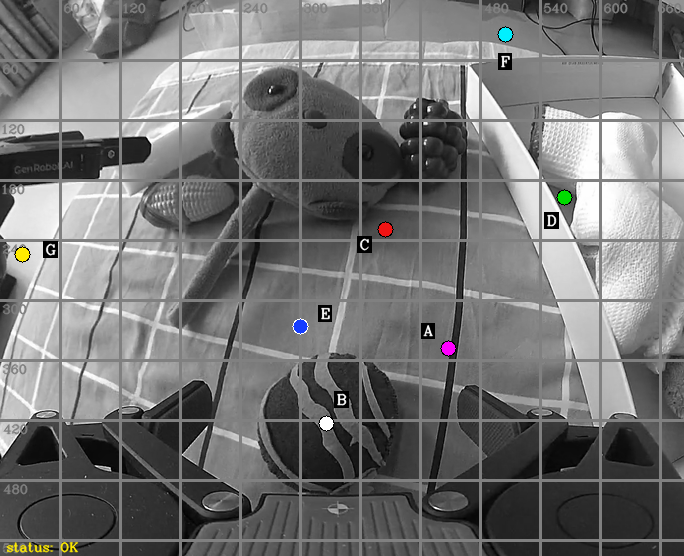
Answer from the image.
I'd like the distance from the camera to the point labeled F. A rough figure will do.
75 cm
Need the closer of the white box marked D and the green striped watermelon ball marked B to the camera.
the green striped watermelon ball
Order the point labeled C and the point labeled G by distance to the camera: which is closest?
the point labeled C
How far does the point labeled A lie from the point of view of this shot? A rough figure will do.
20 cm
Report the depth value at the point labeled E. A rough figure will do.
23 cm
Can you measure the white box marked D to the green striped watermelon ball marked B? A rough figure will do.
20 cm
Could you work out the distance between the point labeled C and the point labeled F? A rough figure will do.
86 cm
